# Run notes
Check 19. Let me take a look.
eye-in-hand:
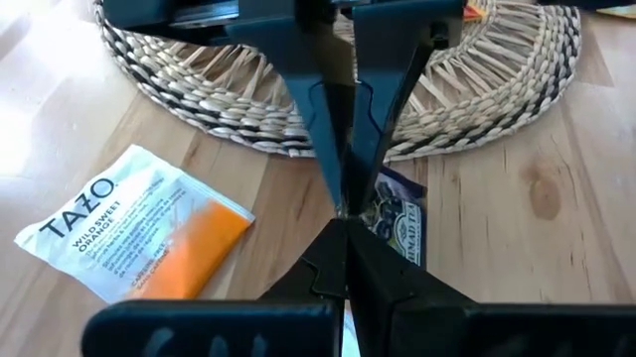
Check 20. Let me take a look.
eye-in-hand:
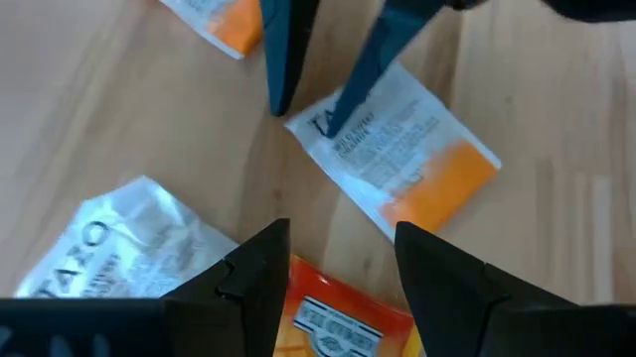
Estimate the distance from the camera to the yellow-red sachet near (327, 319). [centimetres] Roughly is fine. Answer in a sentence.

The estimated depth of the yellow-red sachet near (327, 319) from the camera is 12 centimeters.

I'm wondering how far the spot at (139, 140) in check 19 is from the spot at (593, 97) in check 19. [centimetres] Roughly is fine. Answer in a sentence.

The distance of the spot at (593, 97) in check 19 from the spot at (139, 140) in check 19 is about 29 centimeters.

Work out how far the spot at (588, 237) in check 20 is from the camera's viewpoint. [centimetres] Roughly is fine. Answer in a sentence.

In camera coordinates, the spot at (588, 237) in check 20 has a depth of 15 centimeters.

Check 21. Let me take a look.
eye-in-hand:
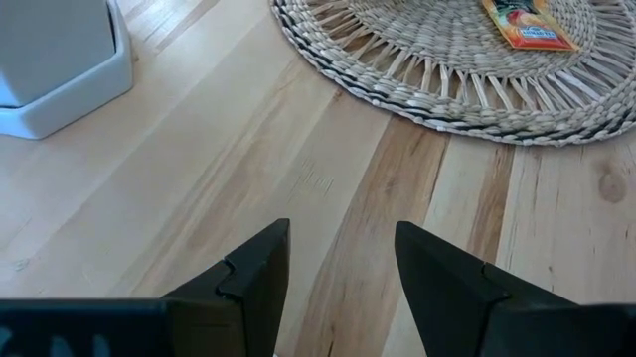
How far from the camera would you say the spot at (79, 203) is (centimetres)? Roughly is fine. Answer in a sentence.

From the viewpoint of this photo, the spot at (79, 203) is 18 centimeters away.

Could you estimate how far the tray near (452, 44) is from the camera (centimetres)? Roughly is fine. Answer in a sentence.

Looking through the camera, the tray near (452, 44) is about 27 centimeters away.

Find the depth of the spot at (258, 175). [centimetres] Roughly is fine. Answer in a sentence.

The distance between the camera and the spot at (258, 175) comes out to 19 centimeters.

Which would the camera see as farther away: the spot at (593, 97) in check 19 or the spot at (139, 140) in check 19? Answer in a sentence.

Of the spot at (593, 97) in check 19 and the spot at (139, 140) in check 19, the one farther from the camera is the spot at (593, 97) in check 19.

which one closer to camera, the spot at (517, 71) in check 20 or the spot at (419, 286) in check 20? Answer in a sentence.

Between the spot at (419, 286) in check 20 and the spot at (517, 71) in check 20, the nearer to the camera turns out to be the spot at (419, 286) in check 20.

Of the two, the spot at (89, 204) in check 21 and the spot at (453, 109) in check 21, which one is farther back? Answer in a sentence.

Out of the spot at (89, 204) in check 21 and the spot at (453, 109) in check 21, the one further from the camera is the spot at (453, 109) in check 21.

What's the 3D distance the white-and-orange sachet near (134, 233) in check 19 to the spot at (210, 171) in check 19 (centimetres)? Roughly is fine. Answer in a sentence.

The distance from the white-and-orange sachet near (134, 233) in check 19 to the spot at (210, 171) in check 19 is 5 centimeters.

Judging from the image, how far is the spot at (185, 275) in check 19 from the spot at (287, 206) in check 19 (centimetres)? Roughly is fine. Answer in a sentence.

Taking depth into account, the spot at (185, 275) in check 19 and the spot at (287, 206) in check 19 are 6 centimeters apart.

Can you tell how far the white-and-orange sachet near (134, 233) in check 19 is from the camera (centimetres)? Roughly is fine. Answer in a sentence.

The photo places the white-and-orange sachet near (134, 233) in check 19 at a depth of 14 centimeters.

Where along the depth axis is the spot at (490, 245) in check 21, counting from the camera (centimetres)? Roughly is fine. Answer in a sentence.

The depth of the spot at (490, 245) in check 21 is 18 centimeters.

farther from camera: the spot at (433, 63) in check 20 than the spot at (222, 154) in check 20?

yes

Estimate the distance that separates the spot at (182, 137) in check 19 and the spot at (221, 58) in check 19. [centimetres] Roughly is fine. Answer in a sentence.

The actual distance between the spot at (182, 137) in check 19 and the spot at (221, 58) in check 19 is close to 6 centimeters.

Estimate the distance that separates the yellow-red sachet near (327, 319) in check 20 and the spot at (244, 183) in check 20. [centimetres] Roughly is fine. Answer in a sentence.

In the real scene, the yellow-red sachet near (327, 319) in check 20 and the spot at (244, 183) in check 20 are separated by 7 centimeters, point to point.

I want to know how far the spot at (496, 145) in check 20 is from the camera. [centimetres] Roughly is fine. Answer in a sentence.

The estimated depth of the spot at (496, 145) in check 20 from the camera is 16 centimeters.

